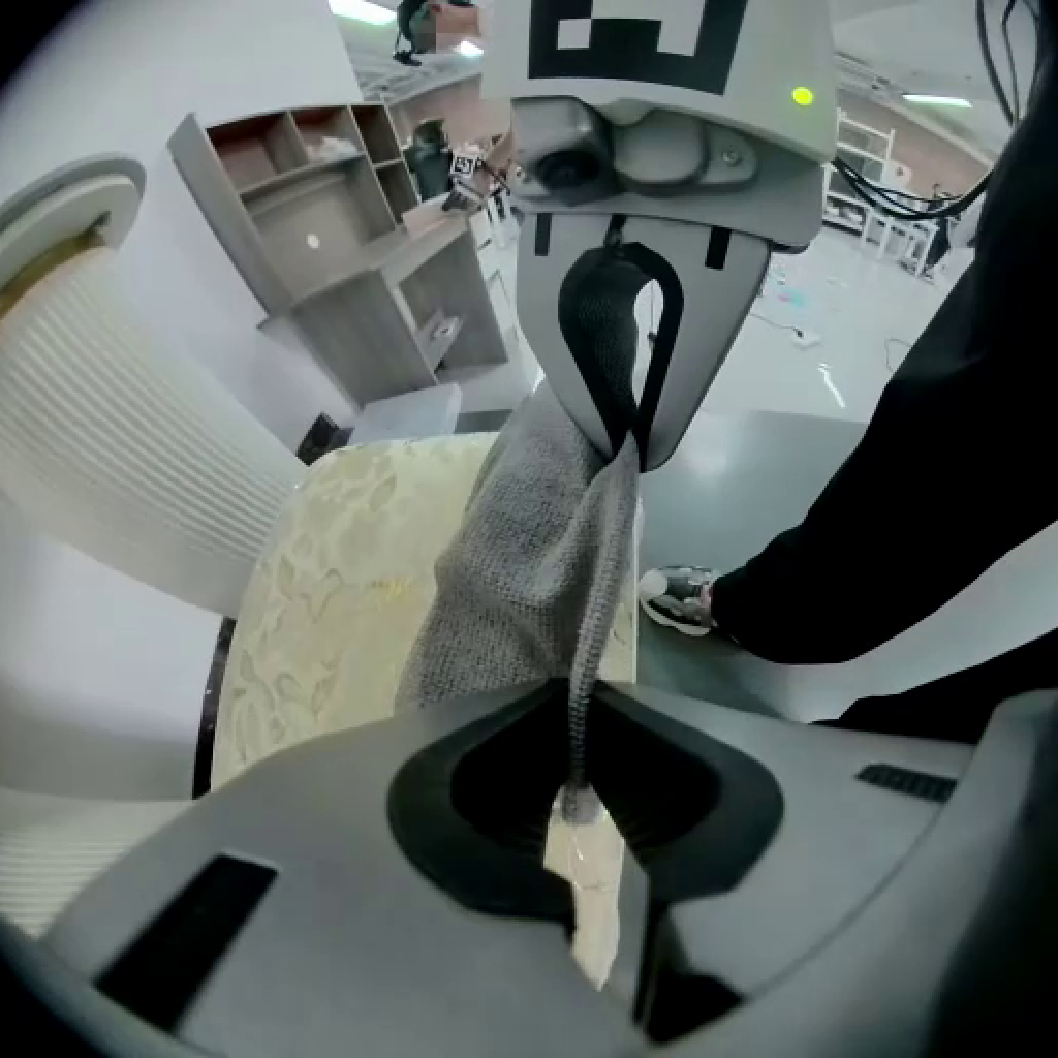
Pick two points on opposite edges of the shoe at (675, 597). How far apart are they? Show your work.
True size ≈ 10.3 cm
Edges: (675, 626), (677, 566)
Size in pixels = √((677 - 675)² + (626 - 566)²) = 60 px
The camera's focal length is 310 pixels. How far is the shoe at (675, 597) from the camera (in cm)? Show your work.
Depth = focal length · true size / size in pixels = 310 · 10.3 / 60 = 53.2 cm
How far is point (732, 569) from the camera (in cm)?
57.2
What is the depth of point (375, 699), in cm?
11.3
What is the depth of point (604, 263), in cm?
10.0
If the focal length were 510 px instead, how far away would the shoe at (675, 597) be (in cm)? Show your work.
Depth = focal length · true size / size in pixels = 510 · 10.3 / 60 = 87.5 cm
